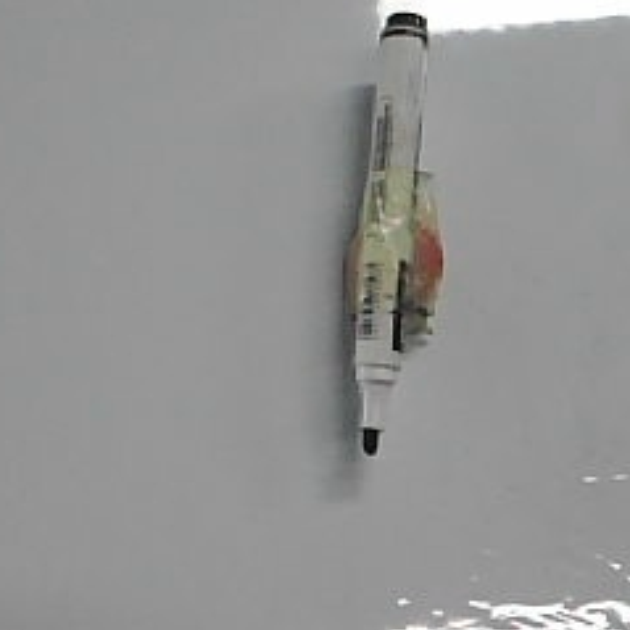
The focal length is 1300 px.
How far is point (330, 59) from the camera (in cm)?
42.8
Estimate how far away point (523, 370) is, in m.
0.41
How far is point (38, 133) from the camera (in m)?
0.42
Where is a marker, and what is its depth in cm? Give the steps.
Location: (396, 246)
Edges: (395, 14), (395, 378)
Span in pixels = 378 - 14 = 364 px
Real span ≈ 11.2 cm
Depth = focal length × real span / span in pixels = 1300 × 11.2 / 364 = 40.0 cm
